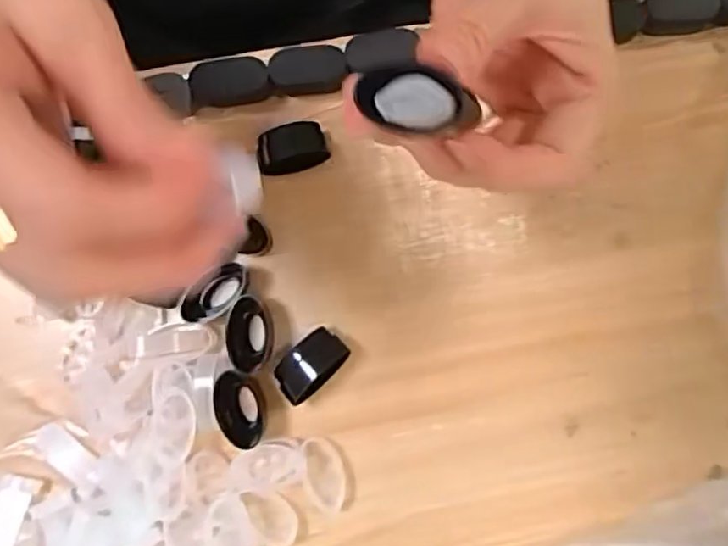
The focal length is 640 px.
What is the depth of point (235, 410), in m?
0.285
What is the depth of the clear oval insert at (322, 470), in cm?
29.5
